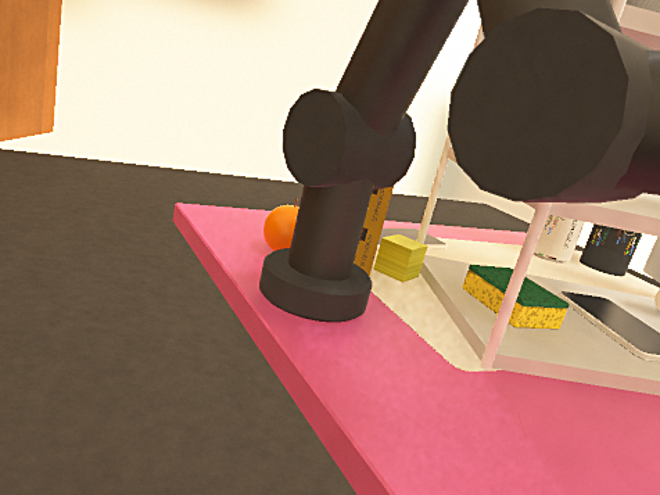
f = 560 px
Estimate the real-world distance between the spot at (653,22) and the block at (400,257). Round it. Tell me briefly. Best guess: 0.35 meters.
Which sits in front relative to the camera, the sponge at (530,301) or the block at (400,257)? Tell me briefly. The sponge is the nearer one.
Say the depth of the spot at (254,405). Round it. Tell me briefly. Somewhere near 1.96 meters.
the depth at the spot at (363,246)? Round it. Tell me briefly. The camera is 0.65 meters from the spot at (363,246).
